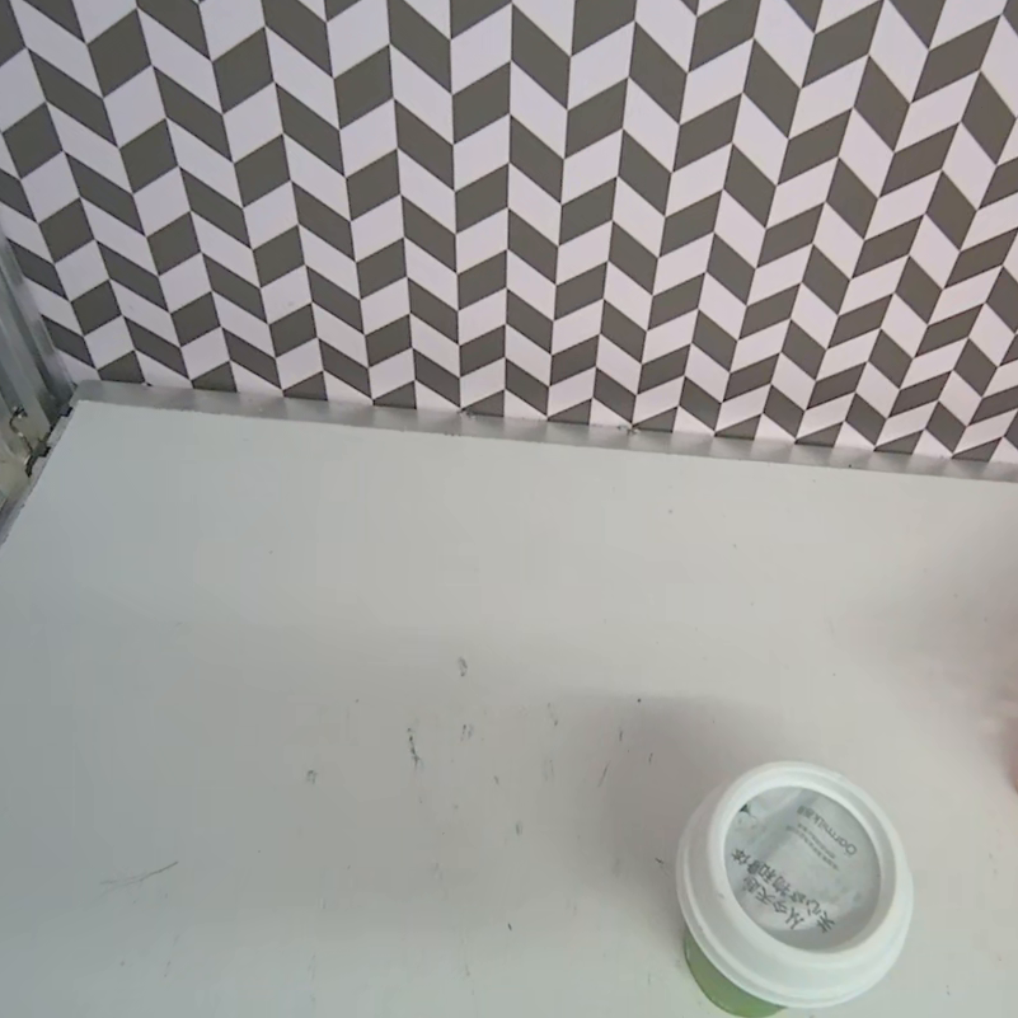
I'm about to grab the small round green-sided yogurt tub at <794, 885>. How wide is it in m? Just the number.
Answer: 0.071
